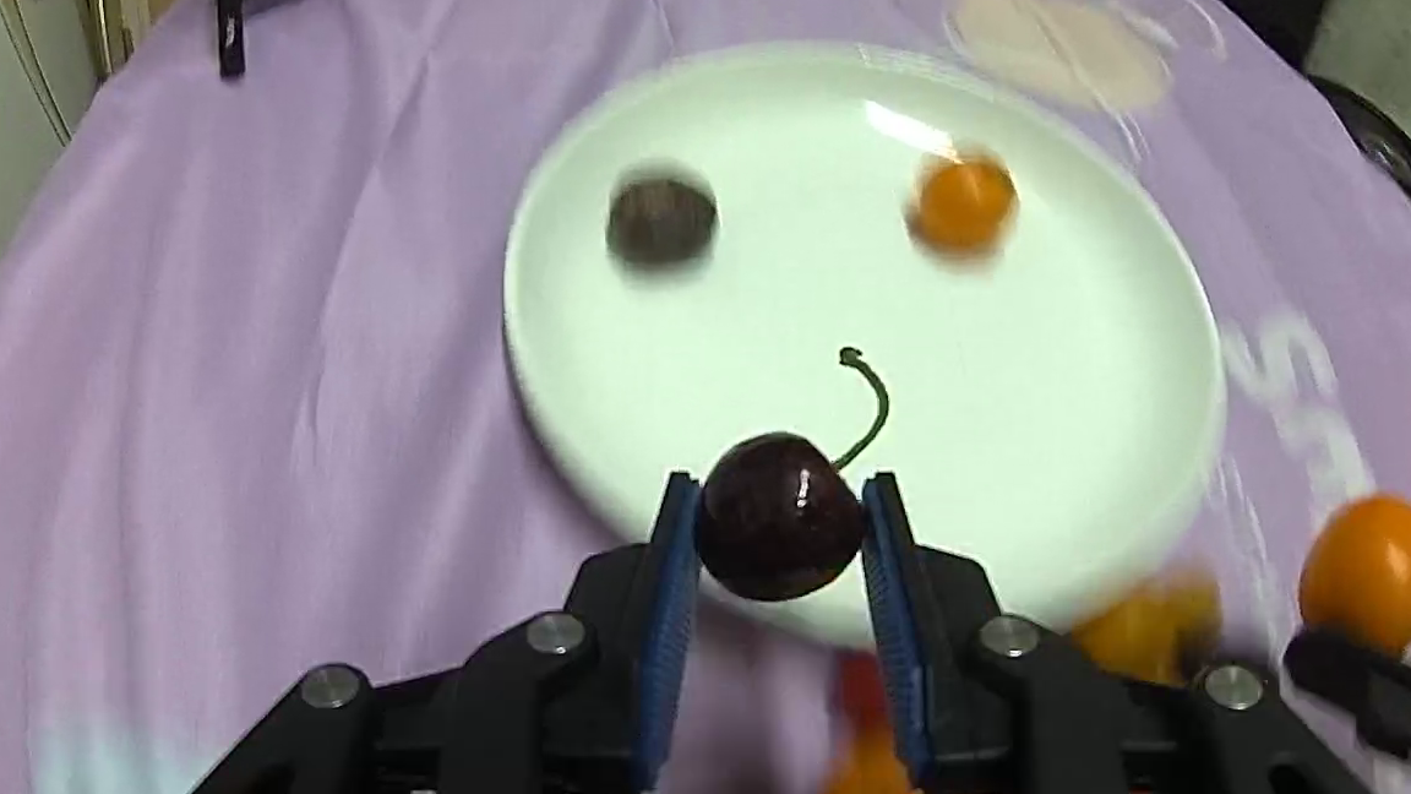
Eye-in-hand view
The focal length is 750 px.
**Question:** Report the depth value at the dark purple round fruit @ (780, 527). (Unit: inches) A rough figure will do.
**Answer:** 4 in

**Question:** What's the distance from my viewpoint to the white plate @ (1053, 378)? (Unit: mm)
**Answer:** 262 mm

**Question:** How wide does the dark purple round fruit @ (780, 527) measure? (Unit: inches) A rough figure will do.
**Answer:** 1 in

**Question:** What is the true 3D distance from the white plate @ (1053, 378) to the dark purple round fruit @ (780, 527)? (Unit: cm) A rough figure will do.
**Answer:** 19 cm

